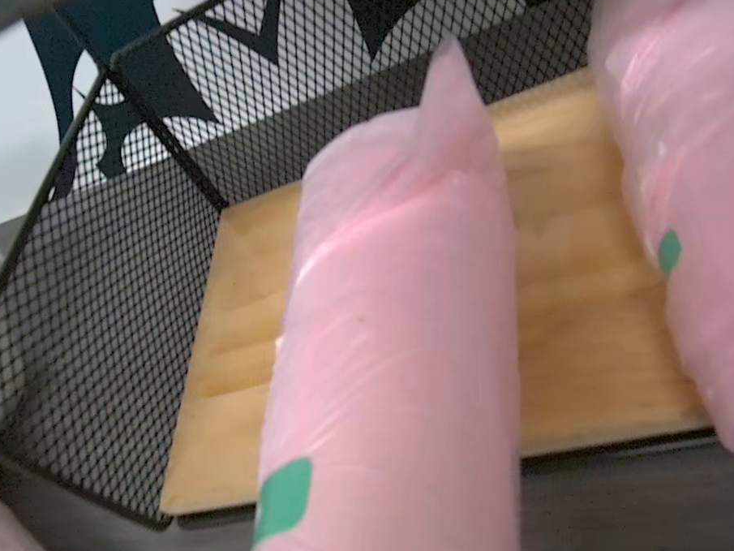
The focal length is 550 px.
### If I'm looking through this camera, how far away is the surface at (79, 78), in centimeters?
I'd estimate 40.6 cm.

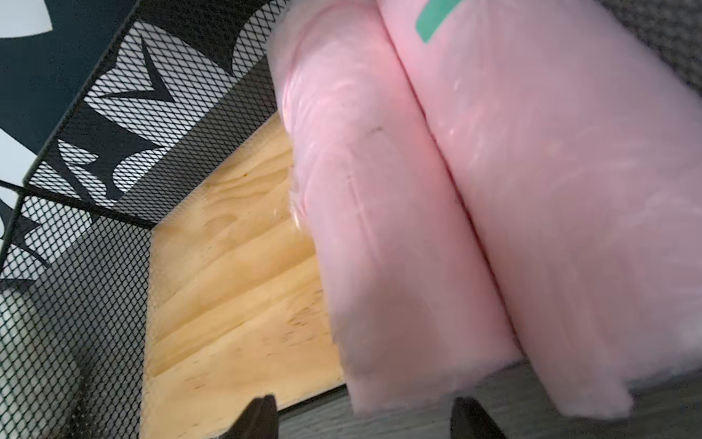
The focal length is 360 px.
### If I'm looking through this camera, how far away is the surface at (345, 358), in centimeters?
I'd estimate 9.7 cm.

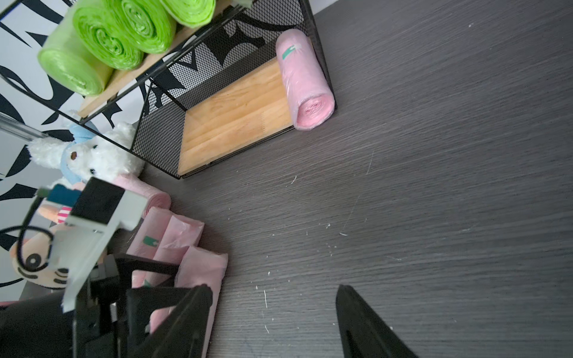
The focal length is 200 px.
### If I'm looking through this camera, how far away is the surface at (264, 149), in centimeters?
I'd estimate 30.6 cm.

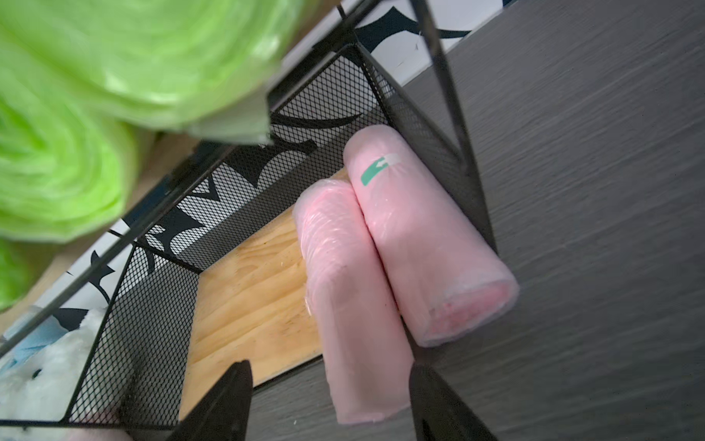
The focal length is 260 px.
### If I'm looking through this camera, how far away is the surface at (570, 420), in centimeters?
I'd estimate 11.9 cm.

